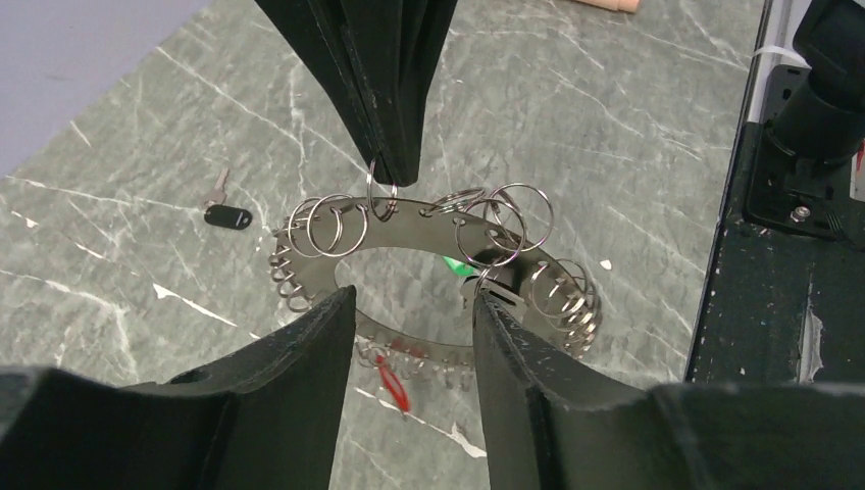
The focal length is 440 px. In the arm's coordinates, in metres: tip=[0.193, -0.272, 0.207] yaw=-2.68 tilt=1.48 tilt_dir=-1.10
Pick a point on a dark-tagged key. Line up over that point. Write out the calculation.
Dark-tagged key: at (226, 216)
Spot straight below the gripper: (455, 424)
Offset right in the image ≈ -0.216 m
Offset up in the image ≈ 0.191 m
Image right, in the arm's axes = (cos(yaw), sin(yaw)) = (cos(-2.68), sin(-2.68)) = (-0.895, -0.445)
Image up, in the arm's axes = (-sin(yaw), cos(yaw)) = (0.445, -0.895)
Move = offset right × image right + offset up × image up = -0.216 × (-0.895, -0.445) + 0.191 × (0.445, -0.895) = (0.278, -0.075) m
Goal = tip + move = (0.193, -0.272) + (0.278, -0.075) = (0.471, -0.347) m
Distance to move = √(0.278² + (-0.075)²) = 0.288 m
Already lined up (within 0.02 m)? 0.288 ≥ 0.02, so no
